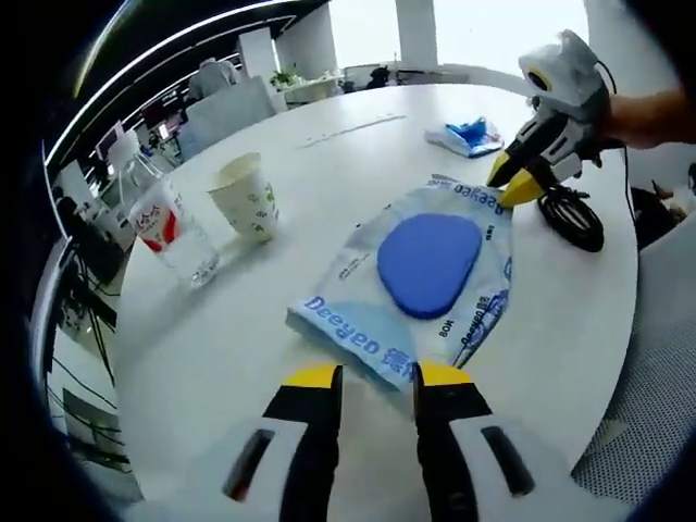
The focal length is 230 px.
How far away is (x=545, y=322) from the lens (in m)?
0.14

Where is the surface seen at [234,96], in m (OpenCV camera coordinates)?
(-0.691, -0.868, 0.767)

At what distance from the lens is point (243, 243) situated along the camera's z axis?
23.1cm

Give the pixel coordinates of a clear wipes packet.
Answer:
(418, 278)

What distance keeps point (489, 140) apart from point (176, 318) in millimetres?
539

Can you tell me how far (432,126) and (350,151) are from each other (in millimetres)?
207

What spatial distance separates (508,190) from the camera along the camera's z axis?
0.18 metres

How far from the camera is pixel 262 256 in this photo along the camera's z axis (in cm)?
21.3

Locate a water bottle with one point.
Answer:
[174, 232]

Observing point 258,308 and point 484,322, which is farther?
point 258,308

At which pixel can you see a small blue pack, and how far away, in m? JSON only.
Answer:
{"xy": [467, 134], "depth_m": 0.323}

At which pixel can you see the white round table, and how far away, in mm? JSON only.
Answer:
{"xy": [240, 327], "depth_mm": 164}

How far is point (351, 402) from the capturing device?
0.12 meters

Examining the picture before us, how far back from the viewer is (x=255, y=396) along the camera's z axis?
0.13m

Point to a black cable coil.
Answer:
(573, 219)

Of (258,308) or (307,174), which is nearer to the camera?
(258,308)

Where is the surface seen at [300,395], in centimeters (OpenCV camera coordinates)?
(-2.5, 4.5, 7.0)

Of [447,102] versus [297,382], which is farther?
[447,102]

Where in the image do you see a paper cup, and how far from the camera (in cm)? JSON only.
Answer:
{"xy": [247, 196], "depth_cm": 17.6}

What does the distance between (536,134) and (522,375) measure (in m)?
0.21

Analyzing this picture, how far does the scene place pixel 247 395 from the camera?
12.8cm

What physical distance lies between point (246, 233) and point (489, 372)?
24.0cm

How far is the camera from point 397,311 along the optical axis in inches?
6.30
